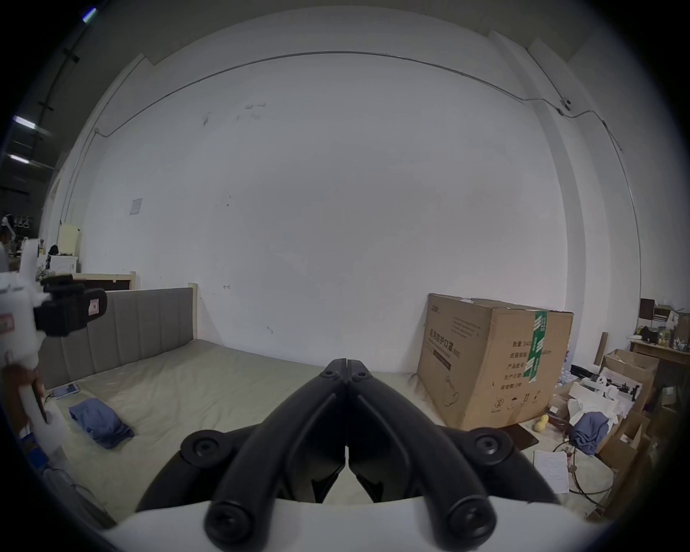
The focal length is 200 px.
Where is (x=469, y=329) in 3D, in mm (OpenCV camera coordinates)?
(464, 197, 657)

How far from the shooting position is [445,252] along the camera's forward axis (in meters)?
1.141

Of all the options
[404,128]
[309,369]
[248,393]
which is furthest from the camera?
[404,128]

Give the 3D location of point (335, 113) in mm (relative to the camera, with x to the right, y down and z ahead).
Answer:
(-67, -1176, 1174)

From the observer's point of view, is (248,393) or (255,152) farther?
(255,152)

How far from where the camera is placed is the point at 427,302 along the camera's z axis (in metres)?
1.148

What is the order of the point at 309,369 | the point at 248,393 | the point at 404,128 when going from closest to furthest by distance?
the point at 248,393, the point at 309,369, the point at 404,128

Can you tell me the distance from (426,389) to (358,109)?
6.098ft

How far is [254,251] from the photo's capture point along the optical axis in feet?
3.903

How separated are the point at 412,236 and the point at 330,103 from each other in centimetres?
118.1

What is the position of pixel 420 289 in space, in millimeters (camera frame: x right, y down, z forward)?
(444, 78, 1150)

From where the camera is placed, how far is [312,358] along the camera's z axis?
117.0 cm

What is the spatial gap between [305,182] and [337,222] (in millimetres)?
339

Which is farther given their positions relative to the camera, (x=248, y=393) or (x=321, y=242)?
(x=321, y=242)

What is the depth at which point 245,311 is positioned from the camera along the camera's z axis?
119.0cm

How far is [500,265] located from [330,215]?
46.00 inches

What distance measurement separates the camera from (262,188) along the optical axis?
3.906 feet

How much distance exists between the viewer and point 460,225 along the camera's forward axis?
113.5 centimetres

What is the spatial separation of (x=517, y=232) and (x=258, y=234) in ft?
5.846

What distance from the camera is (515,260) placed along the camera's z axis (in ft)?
3.654

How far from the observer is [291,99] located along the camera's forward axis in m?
1.193

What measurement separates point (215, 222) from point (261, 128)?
79.1cm
